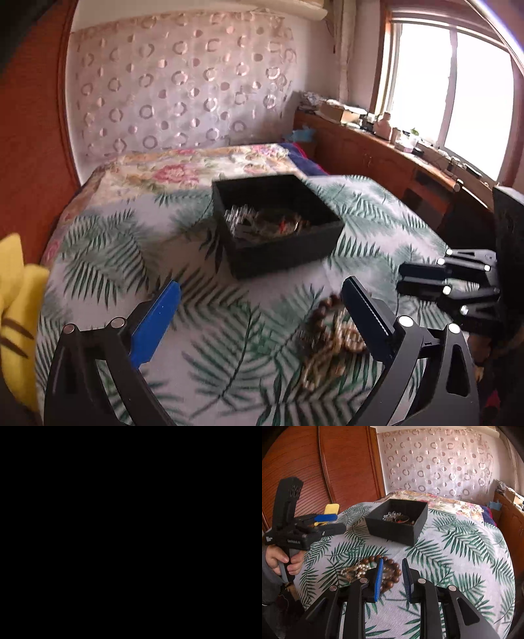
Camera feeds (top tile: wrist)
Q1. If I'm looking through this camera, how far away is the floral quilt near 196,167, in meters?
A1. Around 1.089 m.

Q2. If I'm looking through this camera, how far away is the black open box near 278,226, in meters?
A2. Around 0.243 m.

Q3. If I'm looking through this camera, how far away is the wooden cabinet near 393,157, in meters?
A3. Around 1.129 m.

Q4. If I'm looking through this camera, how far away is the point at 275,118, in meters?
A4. Around 1.982 m.

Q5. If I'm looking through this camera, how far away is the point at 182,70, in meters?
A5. Around 1.359 m.

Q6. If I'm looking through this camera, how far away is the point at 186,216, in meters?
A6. Around 0.285 m.

